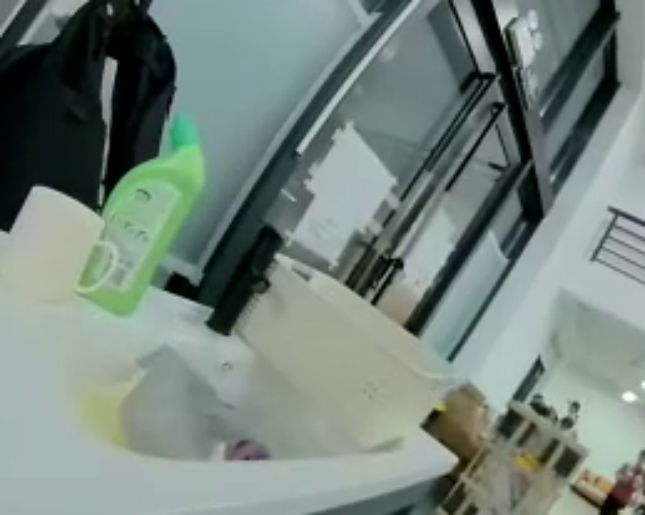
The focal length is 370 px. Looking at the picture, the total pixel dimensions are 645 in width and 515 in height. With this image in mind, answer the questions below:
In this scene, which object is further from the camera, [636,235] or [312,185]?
[636,235]

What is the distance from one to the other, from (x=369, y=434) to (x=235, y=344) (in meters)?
0.256

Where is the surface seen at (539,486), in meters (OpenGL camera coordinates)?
(1.244, -1.312, -1.680)

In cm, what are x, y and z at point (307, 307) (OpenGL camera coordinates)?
(-2.3, -7.2, -55.4)

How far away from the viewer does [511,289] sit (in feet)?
10.510

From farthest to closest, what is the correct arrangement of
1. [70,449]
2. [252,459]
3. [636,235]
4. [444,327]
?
[636,235] > [444,327] > [252,459] > [70,449]

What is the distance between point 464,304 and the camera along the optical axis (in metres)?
3.038

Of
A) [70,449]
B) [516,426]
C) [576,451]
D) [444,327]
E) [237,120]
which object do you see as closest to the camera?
[70,449]

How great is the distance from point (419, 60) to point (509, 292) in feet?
7.638

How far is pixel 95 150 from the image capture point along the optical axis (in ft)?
1.735

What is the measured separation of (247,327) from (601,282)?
4570 millimetres

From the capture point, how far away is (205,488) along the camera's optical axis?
0.225m

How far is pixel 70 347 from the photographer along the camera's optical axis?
0.327 meters

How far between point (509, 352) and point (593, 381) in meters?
1.889

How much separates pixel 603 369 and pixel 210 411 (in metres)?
5.280

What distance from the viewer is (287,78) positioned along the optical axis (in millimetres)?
1419

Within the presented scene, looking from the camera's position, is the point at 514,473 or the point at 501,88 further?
the point at 501,88

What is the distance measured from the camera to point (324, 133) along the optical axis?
5.133 ft

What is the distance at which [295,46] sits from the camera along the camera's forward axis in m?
1.378

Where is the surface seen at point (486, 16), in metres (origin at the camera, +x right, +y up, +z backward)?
(0.815, 1.340, -1.797)

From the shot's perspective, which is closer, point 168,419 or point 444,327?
point 168,419

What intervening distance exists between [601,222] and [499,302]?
2065 mm

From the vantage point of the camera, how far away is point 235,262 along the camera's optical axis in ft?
4.843
